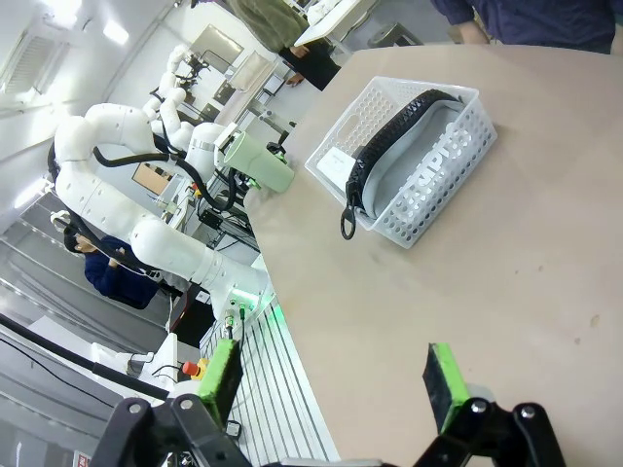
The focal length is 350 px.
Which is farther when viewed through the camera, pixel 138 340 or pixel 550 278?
pixel 138 340

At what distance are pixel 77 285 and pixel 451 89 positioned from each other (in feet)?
12.093

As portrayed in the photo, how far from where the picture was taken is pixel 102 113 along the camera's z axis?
79.9 centimetres

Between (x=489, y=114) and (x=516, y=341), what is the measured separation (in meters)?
0.310

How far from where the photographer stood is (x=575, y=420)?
0.613 ft

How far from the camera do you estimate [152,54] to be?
3.687 metres

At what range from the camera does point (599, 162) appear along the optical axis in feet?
0.817

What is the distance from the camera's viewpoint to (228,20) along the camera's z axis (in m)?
3.640

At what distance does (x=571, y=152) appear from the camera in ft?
0.928

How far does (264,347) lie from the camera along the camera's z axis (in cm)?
91.7

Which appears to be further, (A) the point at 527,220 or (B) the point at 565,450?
(A) the point at 527,220

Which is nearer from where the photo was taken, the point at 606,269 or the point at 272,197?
the point at 606,269

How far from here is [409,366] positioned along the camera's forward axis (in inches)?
14.38

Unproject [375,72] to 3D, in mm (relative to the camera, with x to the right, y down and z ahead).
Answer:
(179, -445, 832)

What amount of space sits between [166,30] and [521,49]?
14.522 ft

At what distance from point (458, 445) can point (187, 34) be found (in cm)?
466.8

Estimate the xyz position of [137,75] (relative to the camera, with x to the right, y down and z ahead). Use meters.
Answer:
(-2.120, -2.139, 3.786)

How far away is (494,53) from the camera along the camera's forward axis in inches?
17.76

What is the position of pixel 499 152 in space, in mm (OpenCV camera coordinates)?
(236, -112, 377)

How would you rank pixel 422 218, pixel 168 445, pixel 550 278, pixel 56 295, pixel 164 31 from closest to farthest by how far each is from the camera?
pixel 168 445 < pixel 550 278 < pixel 422 218 < pixel 56 295 < pixel 164 31

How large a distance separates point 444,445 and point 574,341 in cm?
22.8

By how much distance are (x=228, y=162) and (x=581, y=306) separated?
766mm

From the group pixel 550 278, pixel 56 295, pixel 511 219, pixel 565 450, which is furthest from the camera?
pixel 56 295
